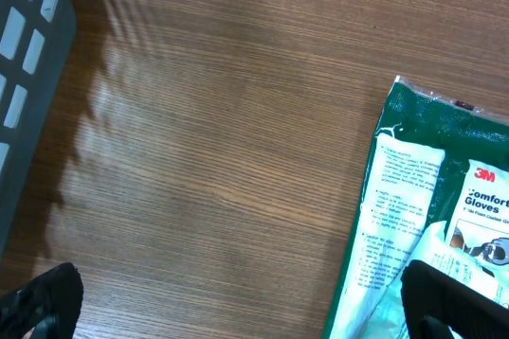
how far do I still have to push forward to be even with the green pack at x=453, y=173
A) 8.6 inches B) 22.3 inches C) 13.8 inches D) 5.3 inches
D) 5.3 inches

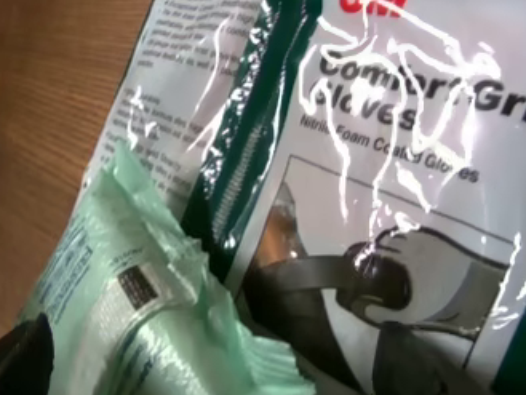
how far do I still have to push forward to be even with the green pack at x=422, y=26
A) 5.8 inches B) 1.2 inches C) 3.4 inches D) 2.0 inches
B) 1.2 inches

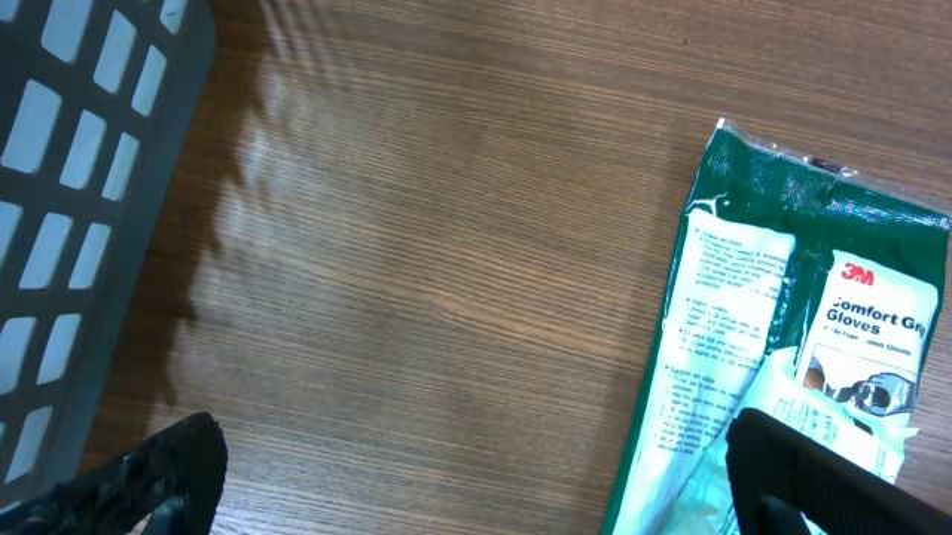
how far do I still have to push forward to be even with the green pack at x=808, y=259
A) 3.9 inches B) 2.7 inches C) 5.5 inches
C) 5.5 inches

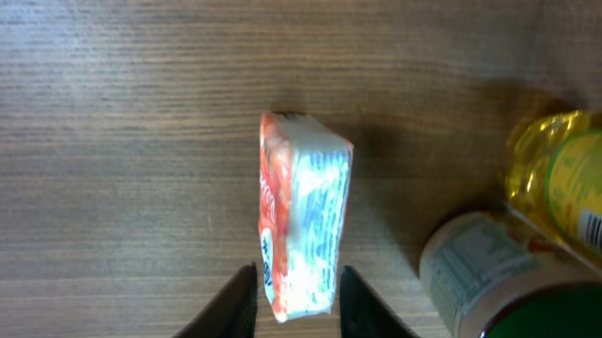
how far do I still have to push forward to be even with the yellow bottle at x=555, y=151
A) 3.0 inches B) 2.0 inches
B) 2.0 inches

